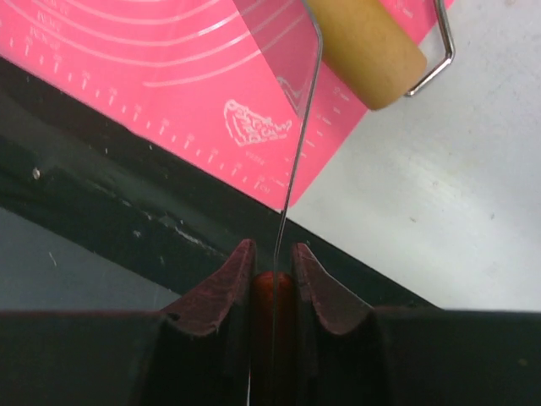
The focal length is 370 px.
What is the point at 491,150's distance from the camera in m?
0.242

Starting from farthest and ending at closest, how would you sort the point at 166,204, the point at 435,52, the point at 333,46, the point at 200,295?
the point at 166,204 > the point at 435,52 > the point at 333,46 > the point at 200,295

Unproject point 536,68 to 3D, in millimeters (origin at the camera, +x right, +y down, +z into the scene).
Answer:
(158, -80, 211)

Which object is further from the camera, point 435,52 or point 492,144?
point 492,144

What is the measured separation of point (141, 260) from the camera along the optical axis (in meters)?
0.330

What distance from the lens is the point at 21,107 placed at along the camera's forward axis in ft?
0.857

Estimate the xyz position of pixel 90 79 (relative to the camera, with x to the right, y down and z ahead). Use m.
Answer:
(-0.119, -0.082, 0.245)

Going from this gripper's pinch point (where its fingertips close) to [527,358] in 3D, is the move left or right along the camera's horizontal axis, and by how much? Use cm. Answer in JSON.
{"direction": "right", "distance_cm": 2.1}

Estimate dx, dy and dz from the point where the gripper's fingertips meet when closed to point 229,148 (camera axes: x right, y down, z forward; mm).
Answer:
(-30, -57, 113)

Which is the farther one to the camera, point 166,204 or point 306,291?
point 166,204

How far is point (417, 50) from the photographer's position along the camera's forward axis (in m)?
0.187

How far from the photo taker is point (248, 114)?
0.247 m

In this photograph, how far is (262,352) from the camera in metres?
0.096

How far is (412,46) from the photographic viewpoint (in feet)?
0.606

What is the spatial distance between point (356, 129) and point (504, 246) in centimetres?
15.8

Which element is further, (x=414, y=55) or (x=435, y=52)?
(x=435, y=52)

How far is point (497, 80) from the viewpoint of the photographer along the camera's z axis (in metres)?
0.217

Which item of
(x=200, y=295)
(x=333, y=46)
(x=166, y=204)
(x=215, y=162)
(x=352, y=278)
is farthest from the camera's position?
(x=352, y=278)

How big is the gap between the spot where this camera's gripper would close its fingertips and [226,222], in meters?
0.153

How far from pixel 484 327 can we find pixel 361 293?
31.0 cm

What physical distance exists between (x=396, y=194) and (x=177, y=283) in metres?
0.209

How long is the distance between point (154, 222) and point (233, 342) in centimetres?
25.2

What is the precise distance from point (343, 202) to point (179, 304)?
8.31 inches

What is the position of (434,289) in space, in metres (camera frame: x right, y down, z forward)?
(0.145, 0.076, 0.317)

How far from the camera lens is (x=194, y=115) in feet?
0.824

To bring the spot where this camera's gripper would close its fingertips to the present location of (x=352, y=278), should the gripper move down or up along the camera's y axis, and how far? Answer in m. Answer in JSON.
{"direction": "down", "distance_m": 0.048}

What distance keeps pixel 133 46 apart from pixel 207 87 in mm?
51
